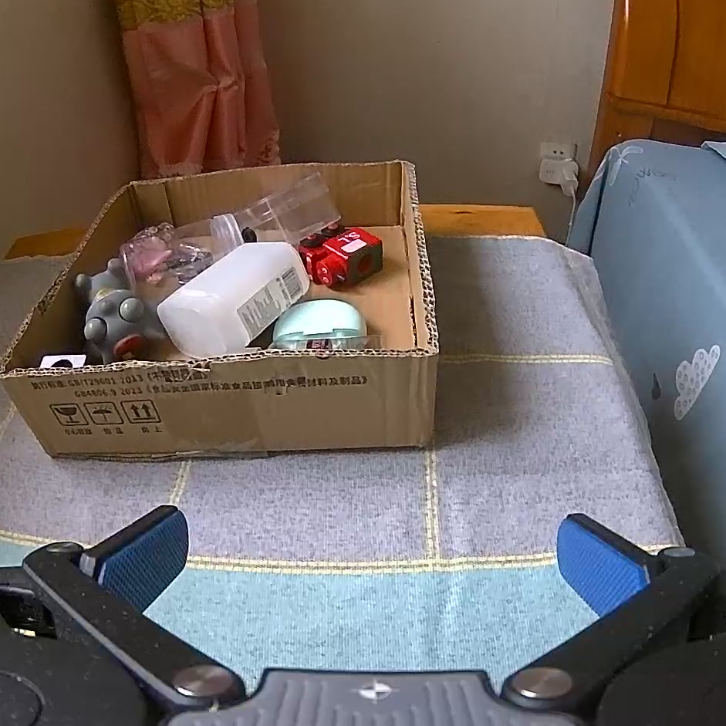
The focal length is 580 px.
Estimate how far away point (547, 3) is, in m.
0.981
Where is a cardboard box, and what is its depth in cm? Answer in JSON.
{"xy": [241, 409], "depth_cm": 30.7}
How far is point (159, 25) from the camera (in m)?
0.730
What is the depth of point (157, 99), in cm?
85.3
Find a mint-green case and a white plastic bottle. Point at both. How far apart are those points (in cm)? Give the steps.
Mint-green case: at (318, 324), depth ≈ 36.1 cm
White plastic bottle: at (233, 301), depth ≈ 34.0 cm
Gap across the image ≈ 5.2 cm
Depth gap = 36.1 - 34.0 = 2.1 cm
Total distance = √(gap across the image² + depth gap²) = √(5.2² + 2.1²) = 5.6 cm
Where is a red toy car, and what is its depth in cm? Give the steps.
Pixel: (345, 256)
Edges: (336, 235), (354, 286)
Size in the image = √((354 - 336)² + (286 - 235)²) = 54 px
Physical size ≈ 4.2 cm
Depth = focal length · physical size / size in the image = 580 · 4.2 / 54 = 45.1 cm
